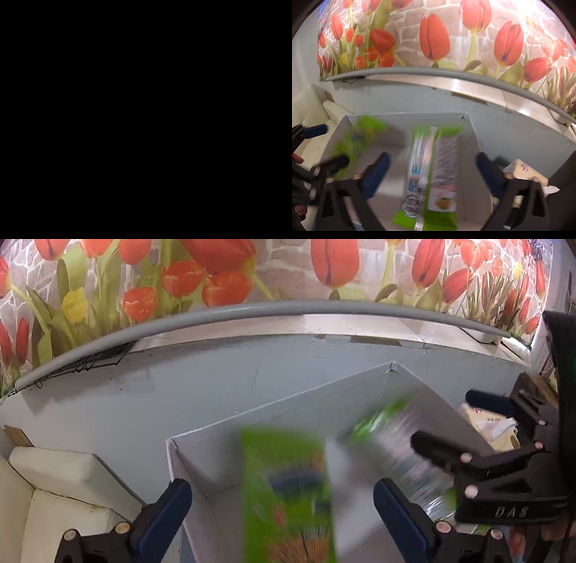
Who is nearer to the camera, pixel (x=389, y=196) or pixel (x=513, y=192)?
Pixel (x=513, y=192).

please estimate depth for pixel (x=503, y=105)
21.8 cm.

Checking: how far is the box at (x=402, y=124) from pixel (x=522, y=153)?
38.5 cm.

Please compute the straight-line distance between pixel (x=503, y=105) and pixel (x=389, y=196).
33.5 cm.

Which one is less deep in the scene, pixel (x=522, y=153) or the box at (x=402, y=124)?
The box at (x=402, y=124).

